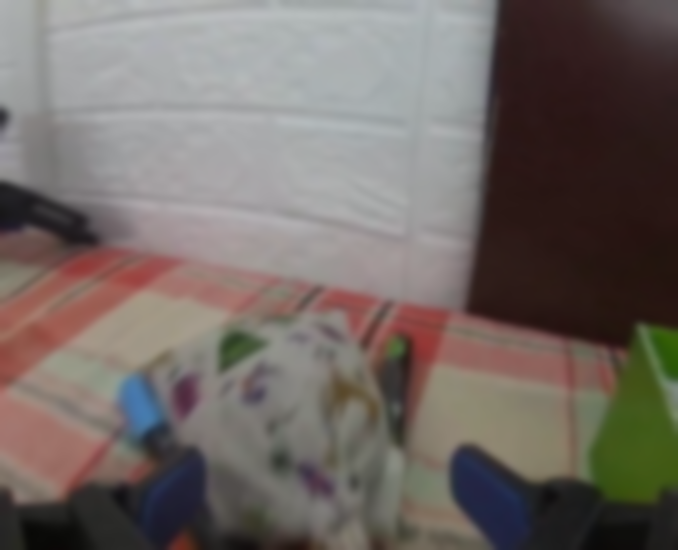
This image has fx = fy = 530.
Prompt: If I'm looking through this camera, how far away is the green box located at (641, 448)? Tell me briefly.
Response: About 15.2 cm from the camera.

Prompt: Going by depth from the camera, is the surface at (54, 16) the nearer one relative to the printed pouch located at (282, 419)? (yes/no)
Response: no

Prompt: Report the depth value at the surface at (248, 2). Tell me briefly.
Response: 32.2 cm.

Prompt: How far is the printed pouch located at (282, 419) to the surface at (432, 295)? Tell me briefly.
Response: 22.4 cm or so.

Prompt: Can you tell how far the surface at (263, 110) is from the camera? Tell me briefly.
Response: 35.1 cm, roughly.

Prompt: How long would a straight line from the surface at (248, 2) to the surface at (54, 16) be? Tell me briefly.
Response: Close to 18.5 cm.

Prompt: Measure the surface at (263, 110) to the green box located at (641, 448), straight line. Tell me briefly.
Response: About 30.5 cm, straight-line.

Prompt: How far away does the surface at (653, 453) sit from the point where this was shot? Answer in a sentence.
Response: The surface at (653, 453) sits about 14.1 cm away.

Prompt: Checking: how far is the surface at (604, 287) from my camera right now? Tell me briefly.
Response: About 30.3 cm.

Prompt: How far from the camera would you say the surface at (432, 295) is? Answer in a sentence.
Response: Its depth is about 36.4 cm.

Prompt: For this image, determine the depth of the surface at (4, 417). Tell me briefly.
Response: Maybe 21.1 cm.

